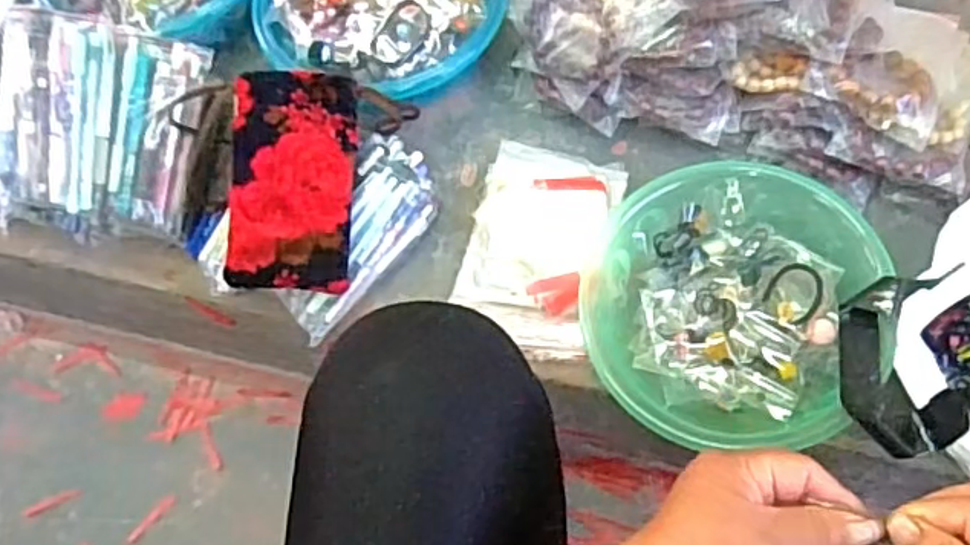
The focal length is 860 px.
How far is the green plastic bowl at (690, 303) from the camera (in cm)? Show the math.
Edges: (586, 272), (891, 272)
Physical size ≈ 23.9 cm
Apparent size = 891 − 586 = 305 px
Depth = focal length × physical size / apparent size = 860 × 23.9 / 305 = 67.4 cm
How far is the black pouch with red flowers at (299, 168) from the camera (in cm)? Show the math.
Edges: (298, 72), (286, 290)
Physical size ≈ 17.5 cm
Apparent size = √((298 − 286)² + (290 − 72)²) = 218 px
Depth = focal length × physical size / apparent size = 860 × 17.5 / 218 = 69.0 cm
